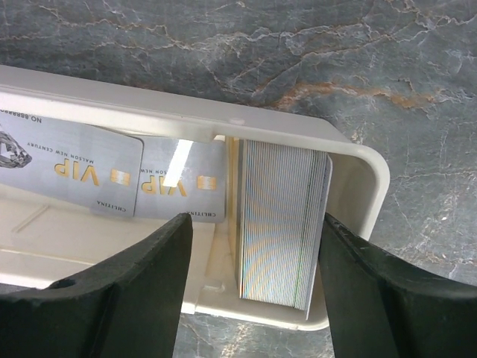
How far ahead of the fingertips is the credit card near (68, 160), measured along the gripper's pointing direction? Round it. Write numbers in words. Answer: Four centimetres
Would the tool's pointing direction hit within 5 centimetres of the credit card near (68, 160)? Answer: No
